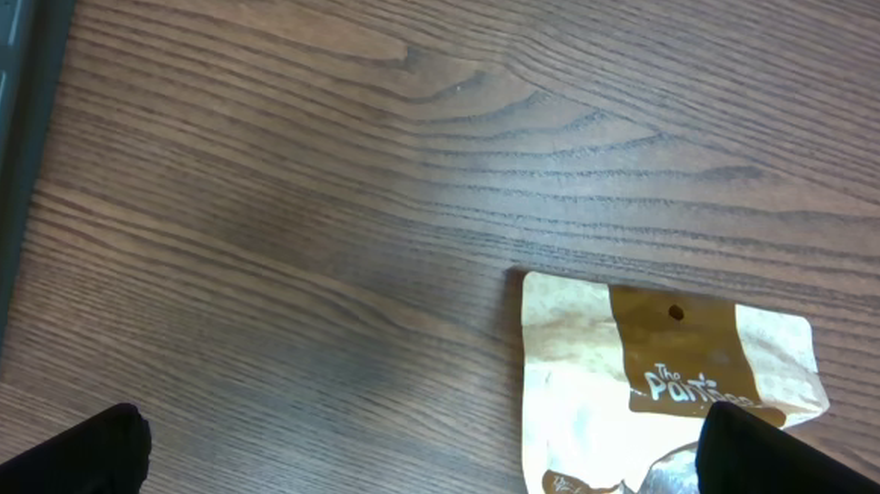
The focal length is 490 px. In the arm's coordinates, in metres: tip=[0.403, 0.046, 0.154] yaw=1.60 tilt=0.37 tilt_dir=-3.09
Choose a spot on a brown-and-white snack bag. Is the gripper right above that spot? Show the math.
Brown-and-white snack bag: pixel (641, 353)
Where the gripper would land: (411, 296)
Error right in the image ≈ 0.113 m
Error up in the image ≈ -0.024 m
Image right, in the arm's axes = (cos(yaw), sin(yaw)) = (cos(1.60), sin(1.60)) = (-0.029, 1.000)
Image up, in the arm's axes = (-sin(yaw), cos(yaw)) = (-1.000, -0.029)
Move = error right × image right + error up × image up = 0.113 × (-0.029, 1.000) + (-0.024) × (-1.000, -0.029) = (0.021, 0.114) m
Goal = tip + move = (0.403, 0.046) + (0.021, 0.114) = (0.424, 0.160) m
Distance to move = √(0.021² + 0.114²) = 0.116 m
Lined up (within 0.02 m)? 0.116 ≥ 0.02, so no
